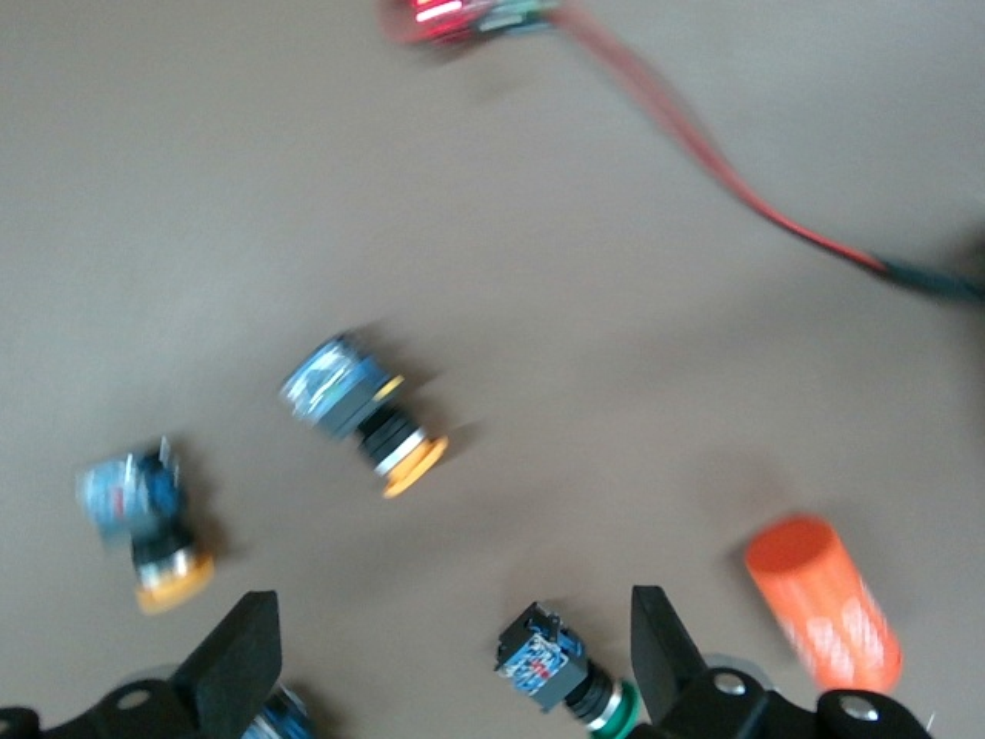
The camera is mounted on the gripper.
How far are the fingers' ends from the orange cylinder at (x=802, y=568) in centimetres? about 19.8 cm
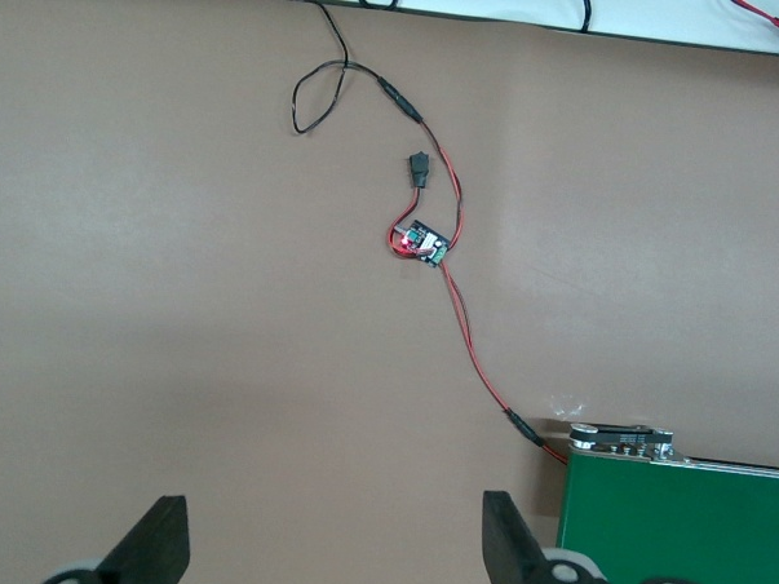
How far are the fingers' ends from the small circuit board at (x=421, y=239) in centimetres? about 43.4 cm
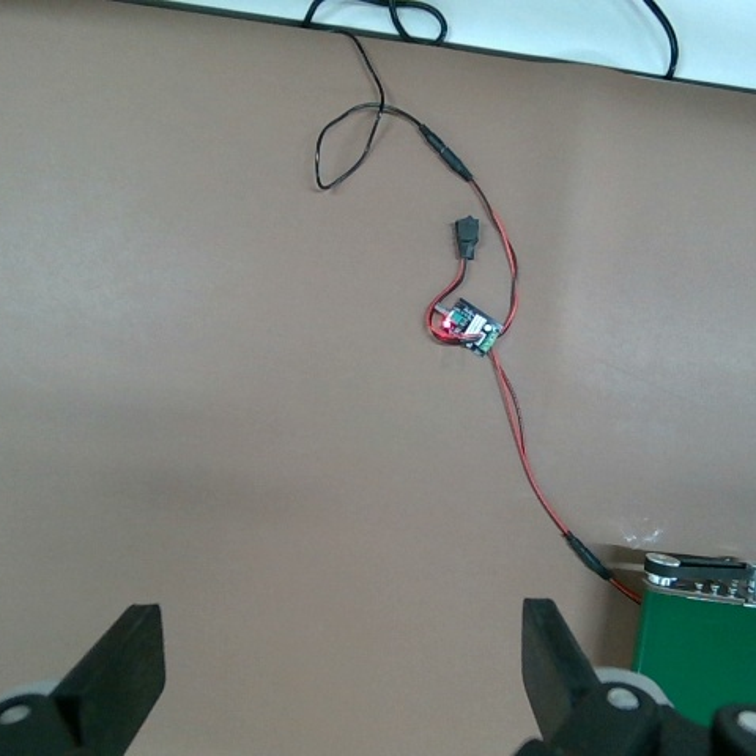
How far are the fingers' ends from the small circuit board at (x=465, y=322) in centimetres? about 42.8 cm
